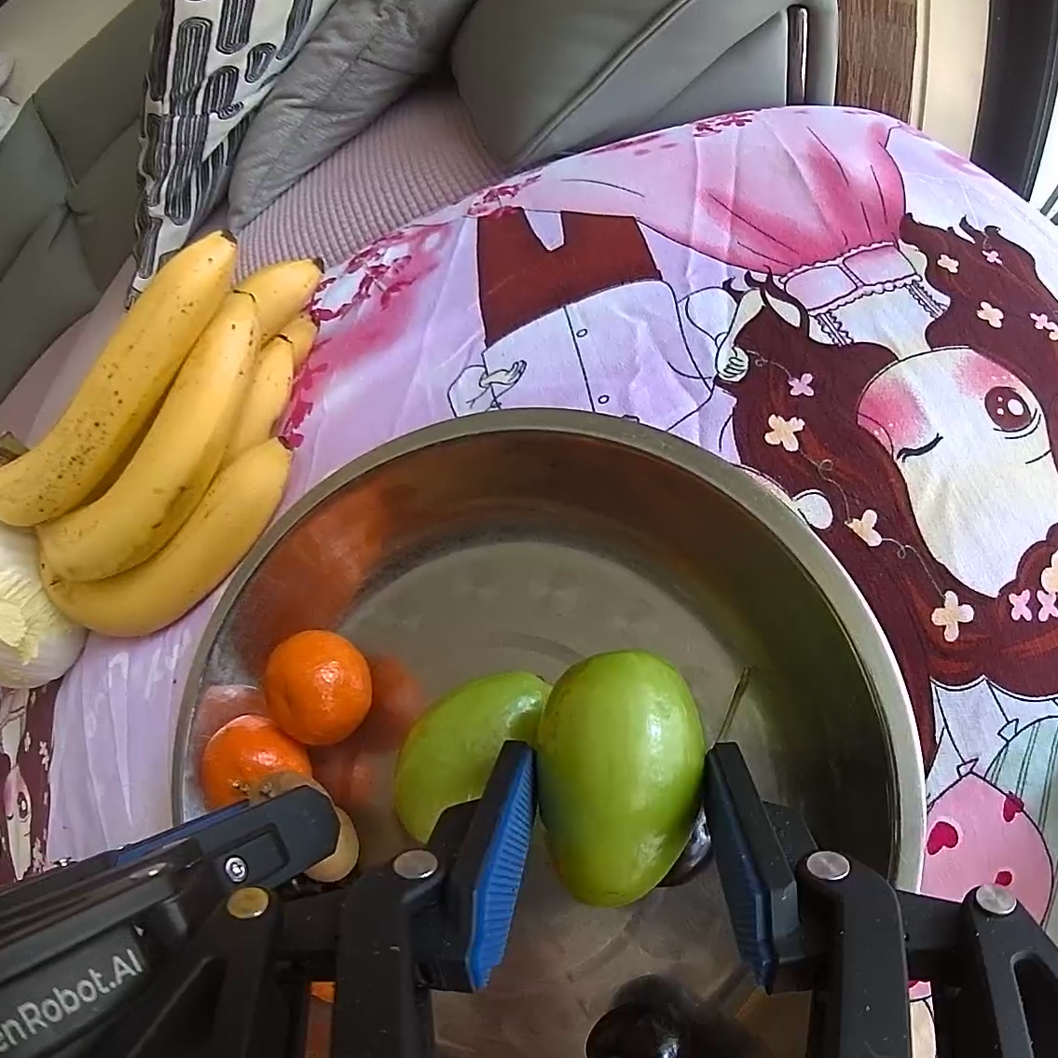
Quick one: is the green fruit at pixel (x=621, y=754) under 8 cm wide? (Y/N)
Y.
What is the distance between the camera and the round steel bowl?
Approximately 18.3 cm.
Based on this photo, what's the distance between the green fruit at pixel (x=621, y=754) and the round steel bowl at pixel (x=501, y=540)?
Approximately 10.0 cm.
